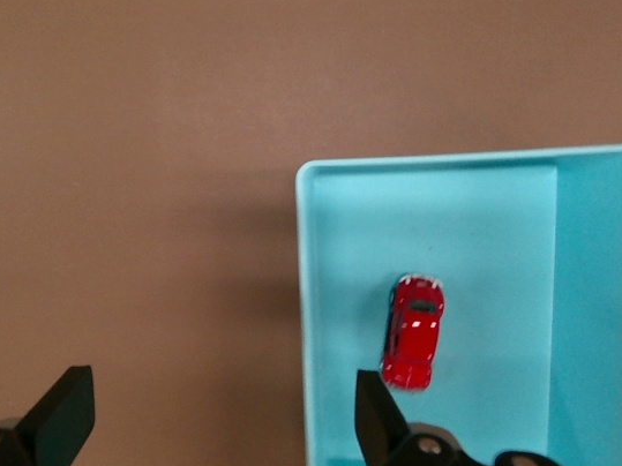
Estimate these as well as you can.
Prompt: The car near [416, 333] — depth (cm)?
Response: It's 39.7 cm away.

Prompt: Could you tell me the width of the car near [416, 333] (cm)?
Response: I'd put it at 4.5 cm.

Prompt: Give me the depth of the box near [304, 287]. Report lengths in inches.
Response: 13.5 in.

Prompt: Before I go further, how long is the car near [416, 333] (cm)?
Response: That's around 10.7 cm.

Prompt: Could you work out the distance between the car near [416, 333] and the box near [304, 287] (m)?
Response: Roughly 0.129 m in a straight line.

